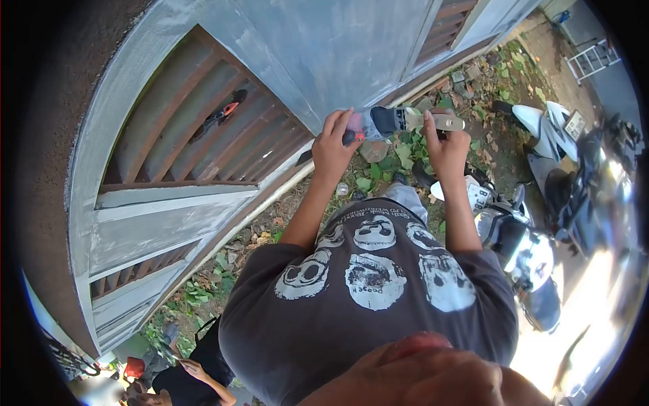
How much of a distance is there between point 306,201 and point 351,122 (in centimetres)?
19.5

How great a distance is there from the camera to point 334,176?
428 millimetres

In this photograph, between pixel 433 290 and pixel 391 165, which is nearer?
pixel 433 290

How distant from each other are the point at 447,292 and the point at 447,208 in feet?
0.585

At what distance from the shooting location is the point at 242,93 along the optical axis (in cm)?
41.2

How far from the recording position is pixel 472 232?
1.174 ft

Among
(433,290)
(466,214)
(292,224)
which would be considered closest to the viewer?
(433,290)

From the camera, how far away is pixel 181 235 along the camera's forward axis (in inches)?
26.62

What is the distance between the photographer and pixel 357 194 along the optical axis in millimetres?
1527

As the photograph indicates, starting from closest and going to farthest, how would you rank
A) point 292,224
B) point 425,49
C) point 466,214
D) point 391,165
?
point 466,214, point 292,224, point 425,49, point 391,165

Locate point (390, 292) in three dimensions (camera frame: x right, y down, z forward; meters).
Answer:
(0.072, 0.115, 0.238)

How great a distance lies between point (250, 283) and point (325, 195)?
0.784ft

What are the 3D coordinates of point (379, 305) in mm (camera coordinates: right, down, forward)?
(54, 123, 219)

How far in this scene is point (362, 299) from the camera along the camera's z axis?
0.228 metres

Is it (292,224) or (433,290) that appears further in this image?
(292,224)

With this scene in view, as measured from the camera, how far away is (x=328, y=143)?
403mm

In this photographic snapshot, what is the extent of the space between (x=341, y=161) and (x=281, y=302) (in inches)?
11.53

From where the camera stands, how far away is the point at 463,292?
0.216 meters

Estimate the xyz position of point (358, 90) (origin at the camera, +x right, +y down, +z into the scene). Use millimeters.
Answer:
(90, -403, 677)

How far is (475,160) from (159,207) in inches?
75.89

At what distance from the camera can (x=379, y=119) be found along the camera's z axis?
1.396 feet

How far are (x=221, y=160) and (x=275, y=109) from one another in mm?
219
